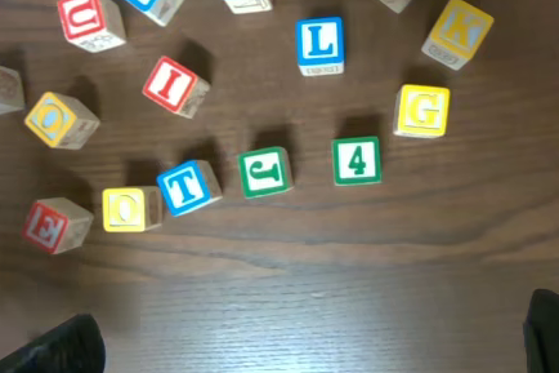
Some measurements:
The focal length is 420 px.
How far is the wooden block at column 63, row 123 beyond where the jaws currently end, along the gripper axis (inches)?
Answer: approx. 8.3 in
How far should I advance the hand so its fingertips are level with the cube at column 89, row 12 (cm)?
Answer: approx. 23.8 cm
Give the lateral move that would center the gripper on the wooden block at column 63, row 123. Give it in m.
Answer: left by 0.168 m
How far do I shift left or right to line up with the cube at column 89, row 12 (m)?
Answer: left by 0.148 m
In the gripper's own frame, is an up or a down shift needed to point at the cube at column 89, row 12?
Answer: up
